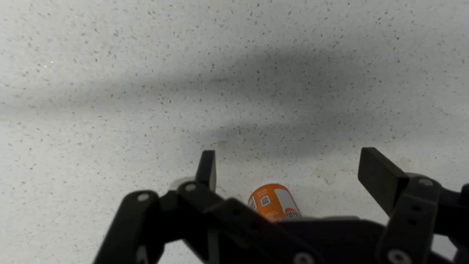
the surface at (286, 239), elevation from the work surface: 20.7 cm.
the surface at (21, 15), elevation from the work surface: 0.0 cm.
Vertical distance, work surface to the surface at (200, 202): 17.9 cm.
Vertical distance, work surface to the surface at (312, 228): 19.7 cm.
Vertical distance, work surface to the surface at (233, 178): 0.0 cm.
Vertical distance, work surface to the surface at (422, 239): 21.4 cm.
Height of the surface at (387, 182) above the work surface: 16.7 cm.
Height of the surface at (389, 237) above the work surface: 21.1 cm.
